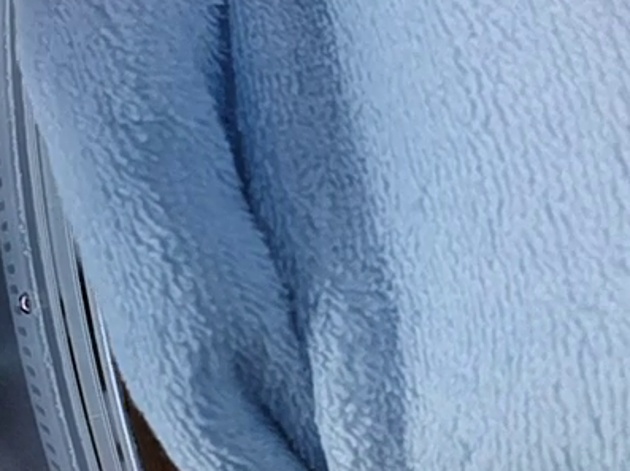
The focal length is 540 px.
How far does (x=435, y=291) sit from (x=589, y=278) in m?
0.020

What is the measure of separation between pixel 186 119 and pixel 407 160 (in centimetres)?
3.0

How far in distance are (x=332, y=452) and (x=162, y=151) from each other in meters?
0.048

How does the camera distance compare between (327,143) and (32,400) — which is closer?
(327,143)

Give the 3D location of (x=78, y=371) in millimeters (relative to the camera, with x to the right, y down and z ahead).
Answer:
(-98, 57, 204)

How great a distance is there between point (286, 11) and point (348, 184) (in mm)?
28

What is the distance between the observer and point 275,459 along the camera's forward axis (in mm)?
73

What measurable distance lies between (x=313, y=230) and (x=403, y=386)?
2.5cm

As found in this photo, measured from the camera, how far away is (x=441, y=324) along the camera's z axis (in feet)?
0.217

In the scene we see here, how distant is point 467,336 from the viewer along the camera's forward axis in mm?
63

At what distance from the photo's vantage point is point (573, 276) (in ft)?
0.175

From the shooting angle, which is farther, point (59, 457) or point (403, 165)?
point (59, 457)

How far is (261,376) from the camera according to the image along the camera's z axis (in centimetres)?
7.4

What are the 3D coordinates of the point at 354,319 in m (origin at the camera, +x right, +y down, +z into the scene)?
(0.005, 0.011, 0.073)

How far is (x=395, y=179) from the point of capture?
2.72 inches

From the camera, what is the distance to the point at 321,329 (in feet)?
0.246

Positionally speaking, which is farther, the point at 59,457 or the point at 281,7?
the point at 59,457

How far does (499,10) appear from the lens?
0.055 metres

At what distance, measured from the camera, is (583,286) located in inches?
2.07

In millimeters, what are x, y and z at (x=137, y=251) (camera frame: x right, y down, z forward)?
(-23, 2, 68)
